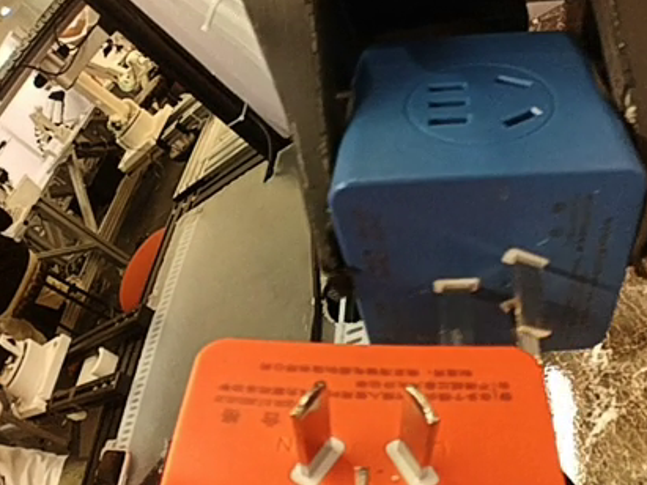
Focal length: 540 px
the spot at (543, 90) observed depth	0.102 m.
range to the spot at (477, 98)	0.105 m.
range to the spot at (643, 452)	0.235 m.
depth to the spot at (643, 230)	0.093 m.
